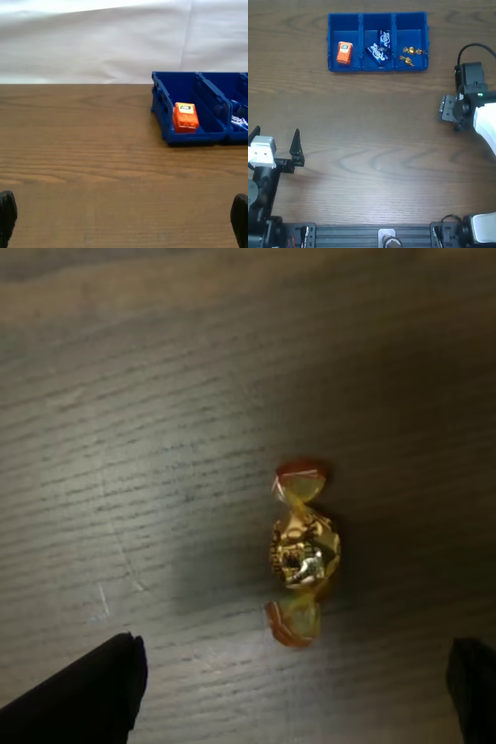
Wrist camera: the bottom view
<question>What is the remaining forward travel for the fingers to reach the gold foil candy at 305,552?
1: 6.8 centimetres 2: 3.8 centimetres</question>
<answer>2: 3.8 centimetres</answer>
